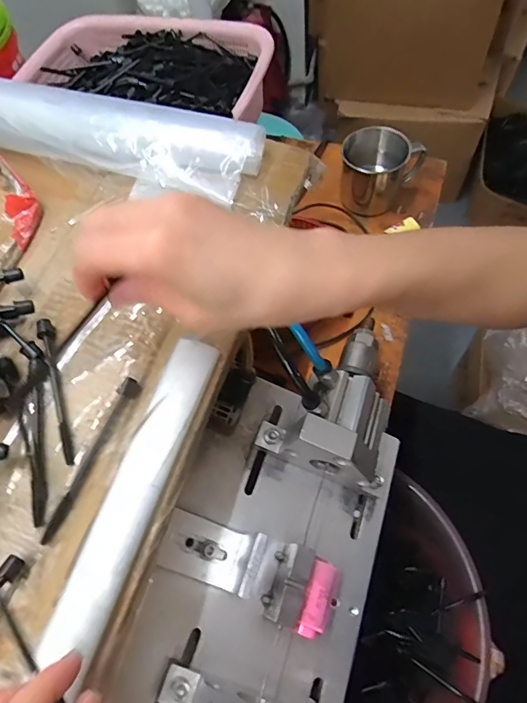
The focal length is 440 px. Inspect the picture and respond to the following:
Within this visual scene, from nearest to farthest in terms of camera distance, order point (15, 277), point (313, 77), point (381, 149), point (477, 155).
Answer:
point (15, 277)
point (381, 149)
point (477, 155)
point (313, 77)

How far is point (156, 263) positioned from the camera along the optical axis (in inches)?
7.34

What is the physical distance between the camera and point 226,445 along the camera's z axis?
343 millimetres

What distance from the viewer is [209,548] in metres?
0.299

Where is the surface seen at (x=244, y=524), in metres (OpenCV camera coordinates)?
(-0.014, 0.128, 0.322)

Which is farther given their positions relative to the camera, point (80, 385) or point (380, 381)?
point (380, 381)

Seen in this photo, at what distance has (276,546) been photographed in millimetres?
321

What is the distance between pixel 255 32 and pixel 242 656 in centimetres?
64.2

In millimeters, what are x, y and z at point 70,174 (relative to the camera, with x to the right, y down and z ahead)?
(-161, -148, 364)

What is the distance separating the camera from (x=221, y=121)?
0.351 m

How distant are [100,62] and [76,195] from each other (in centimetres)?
28.3

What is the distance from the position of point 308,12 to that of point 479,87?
73.5 centimetres

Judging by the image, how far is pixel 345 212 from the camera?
1.690 ft

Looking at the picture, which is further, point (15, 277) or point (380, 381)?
point (380, 381)

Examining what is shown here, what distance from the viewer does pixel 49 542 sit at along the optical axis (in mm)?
237

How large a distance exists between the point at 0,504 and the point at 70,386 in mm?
76

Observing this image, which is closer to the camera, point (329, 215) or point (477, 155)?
point (329, 215)

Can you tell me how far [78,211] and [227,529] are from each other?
0.272 m

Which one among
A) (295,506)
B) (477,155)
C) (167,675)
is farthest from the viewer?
(477,155)

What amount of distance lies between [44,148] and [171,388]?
0.241m

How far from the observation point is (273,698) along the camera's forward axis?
0.285 metres

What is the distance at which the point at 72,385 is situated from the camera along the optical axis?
278 mm

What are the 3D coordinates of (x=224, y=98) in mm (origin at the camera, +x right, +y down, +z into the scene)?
(-43, -276, 476)
